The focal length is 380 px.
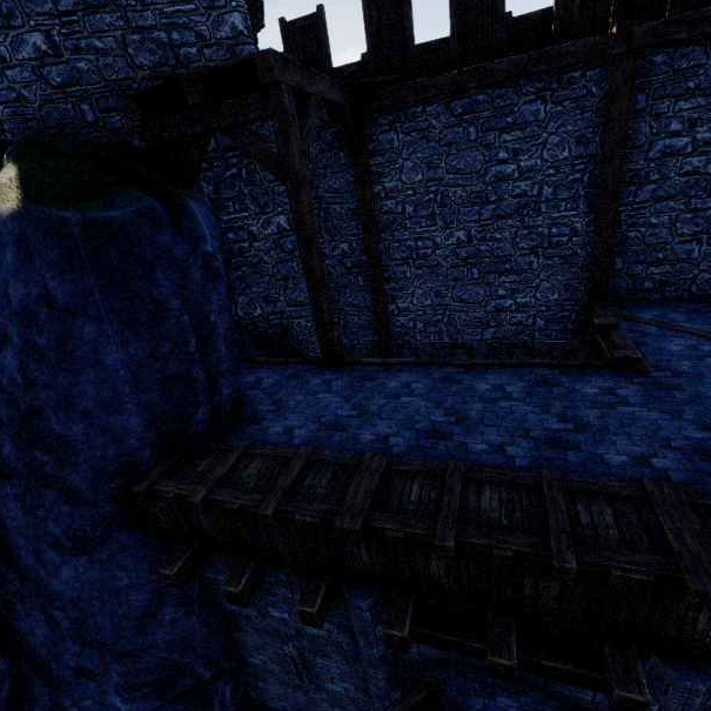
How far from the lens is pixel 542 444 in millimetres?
4597

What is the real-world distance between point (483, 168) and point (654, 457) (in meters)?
6.64

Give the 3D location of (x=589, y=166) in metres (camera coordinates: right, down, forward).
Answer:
(4.75, -3.84, 7.56)

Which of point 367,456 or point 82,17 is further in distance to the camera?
point 82,17

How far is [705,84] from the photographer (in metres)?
6.52

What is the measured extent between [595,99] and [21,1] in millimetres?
10490

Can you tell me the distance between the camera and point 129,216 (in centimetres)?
552

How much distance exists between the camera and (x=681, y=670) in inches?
128

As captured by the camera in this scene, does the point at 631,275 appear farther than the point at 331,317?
Yes

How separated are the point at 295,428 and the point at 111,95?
7441 millimetres

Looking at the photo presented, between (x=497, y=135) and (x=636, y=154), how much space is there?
266 centimetres

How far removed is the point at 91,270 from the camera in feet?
17.3

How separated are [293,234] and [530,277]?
5.74 metres

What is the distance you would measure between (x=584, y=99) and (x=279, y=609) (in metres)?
10.3

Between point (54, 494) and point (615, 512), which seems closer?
point (615, 512)

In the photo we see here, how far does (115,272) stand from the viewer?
5.39 m

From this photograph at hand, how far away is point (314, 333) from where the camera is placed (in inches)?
399

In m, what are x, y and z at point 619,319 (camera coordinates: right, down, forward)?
(5.37, -0.74, 7.53)

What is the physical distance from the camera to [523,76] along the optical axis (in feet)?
24.0

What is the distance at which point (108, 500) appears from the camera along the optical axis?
5459 millimetres

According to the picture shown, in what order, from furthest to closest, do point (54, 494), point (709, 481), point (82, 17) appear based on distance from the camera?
point (82, 17)
point (54, 494)
point (709, 481)

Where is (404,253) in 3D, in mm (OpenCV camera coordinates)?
(1264, -2606, 9565)

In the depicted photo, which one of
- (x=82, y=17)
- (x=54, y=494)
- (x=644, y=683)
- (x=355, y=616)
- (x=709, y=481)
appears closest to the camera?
(x=644, y=683)
